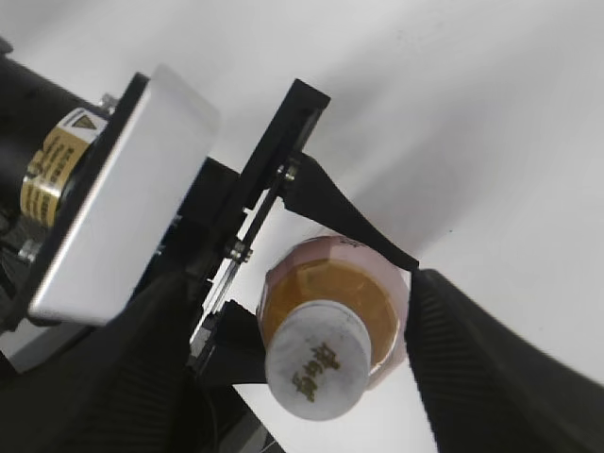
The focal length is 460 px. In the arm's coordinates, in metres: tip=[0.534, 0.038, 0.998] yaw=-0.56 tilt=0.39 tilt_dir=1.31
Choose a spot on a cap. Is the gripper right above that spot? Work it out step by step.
Cap: pixel (316, 369)
Spot straight below the gripper: (312, 273)
Offset right in the picture ≈ 0.004 m
Offset up in the picture ≈ -0.019 m
Picture right, in the arm's axes = (cos(yaw), sin(yaw)) = (cos(-0.56), sin(-0.56)) = (0.847, -0.531)
Picture up, in the arm's axes = (-sin(yaw), cos(yaw)) = (0.531, 0.847)
Move = offset right × picture right + offset up × picture up = 0.004 × (0.847, -0.531) + (-0.019) × (0.531, 0.847) = (-0.007, -0.018) m
New position = tip + move = (0.534, 0.038) + (-0.007, -0.018) = (0.527, 0.020) m
Distance to move = √((-0.007)² + (-0.018)²) = 0.019 m
Lined up (within 0.02 m)? 0.019 < 0.02, so yes
